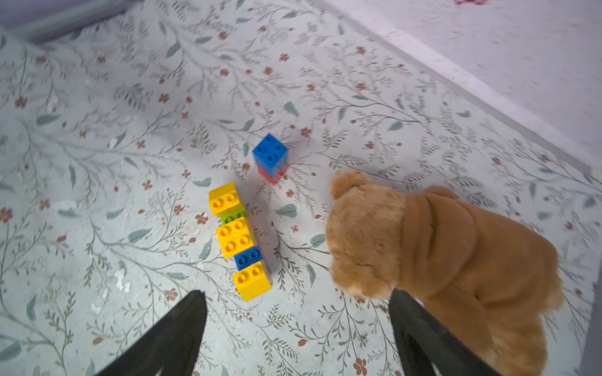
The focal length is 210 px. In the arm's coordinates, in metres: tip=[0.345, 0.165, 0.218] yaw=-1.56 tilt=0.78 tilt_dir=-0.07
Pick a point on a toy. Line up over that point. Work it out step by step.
Toy: at (439, 247)
Going straight down, the gripper lands at: (288, 271)
Offset right in the picture ≈ 0.143 m
Offset up in the picture ≈ 0.028 m
Picture right, in the arm's axes = (cos(yaw), sin(yaw)) = (cos(-1.56), sin(-1.56)) = (0.011, -1.000)
Picture up, in the arm's axes = (-sin(yaw), cos(yaw)) = (1.000, 0.011)
Move = offset right × picture right + offset up × picture up = 0.143 × (0.011, -1.000) + 0.028 × (1.000, 0.011) = (0.030, -0.143) m
Goal = tip + move = (0.345, 0.165) + (0.030, -0.143) = (0.375, 0.022) m
Length of the move = √(0.030² + (-0.143)²) = 0.146 m
Lined up already (within 0.02 m)? 0.146 ≥ 0.02, so no
